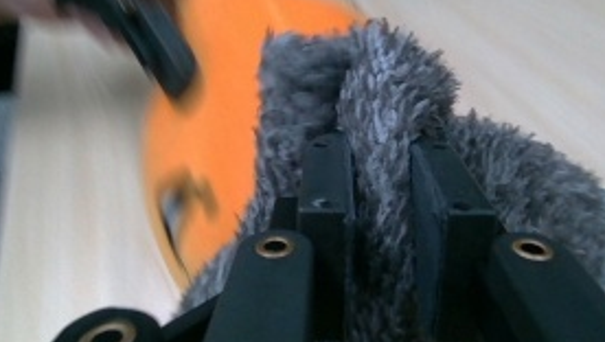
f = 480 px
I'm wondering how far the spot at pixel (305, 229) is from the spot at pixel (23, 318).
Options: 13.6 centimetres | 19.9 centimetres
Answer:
19.9 centimetres
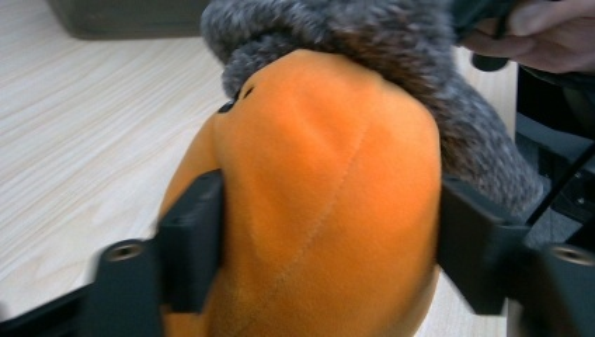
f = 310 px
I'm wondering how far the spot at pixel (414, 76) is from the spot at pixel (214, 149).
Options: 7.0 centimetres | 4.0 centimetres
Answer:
7.0 centimetres
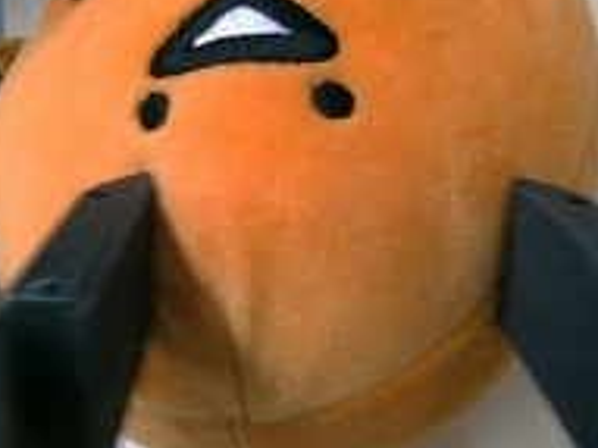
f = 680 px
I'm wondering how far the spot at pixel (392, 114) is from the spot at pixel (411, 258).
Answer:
2.0 centimetres
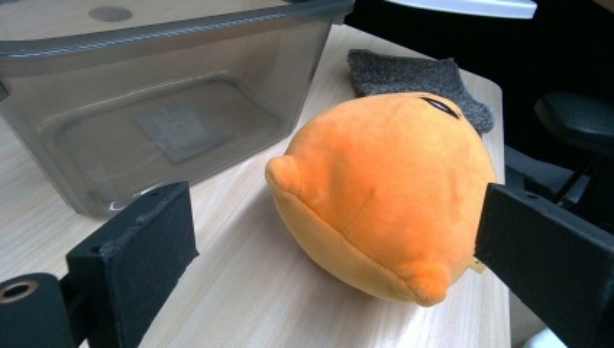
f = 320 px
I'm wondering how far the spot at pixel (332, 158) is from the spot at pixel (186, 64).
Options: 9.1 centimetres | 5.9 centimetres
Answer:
9.1 centimetres
